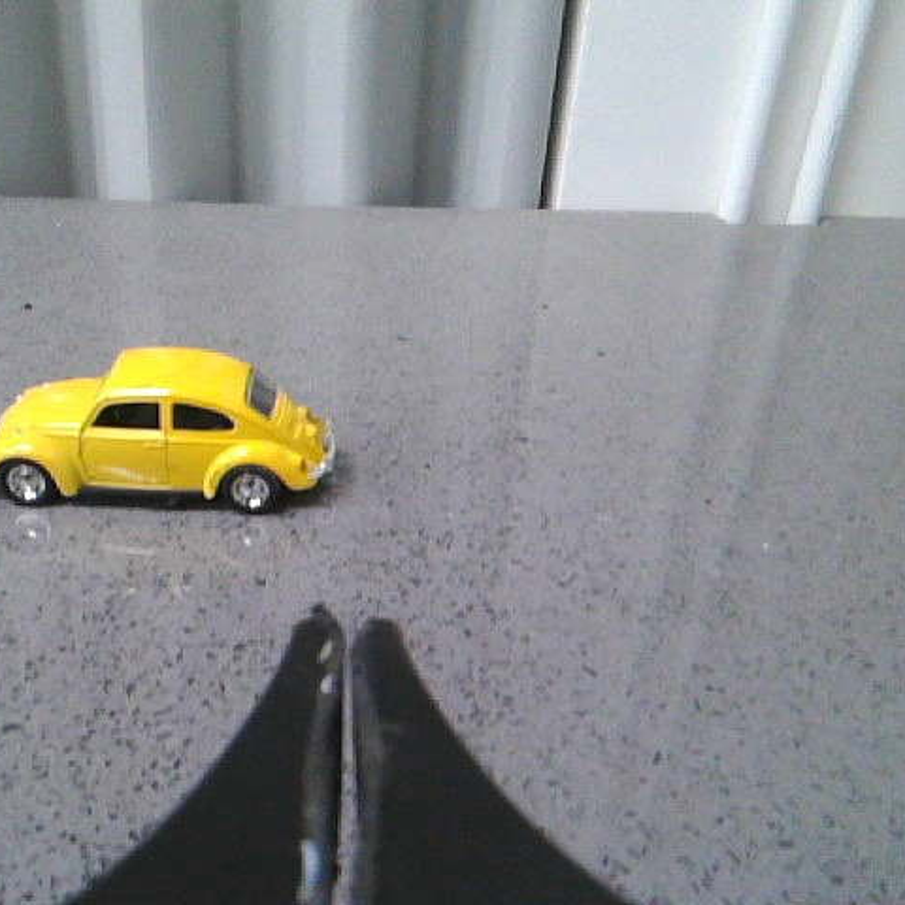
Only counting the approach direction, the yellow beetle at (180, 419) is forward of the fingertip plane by 165 millimetres.
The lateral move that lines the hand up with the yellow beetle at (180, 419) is 48 millimetres to the left.
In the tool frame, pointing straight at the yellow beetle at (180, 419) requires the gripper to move down.
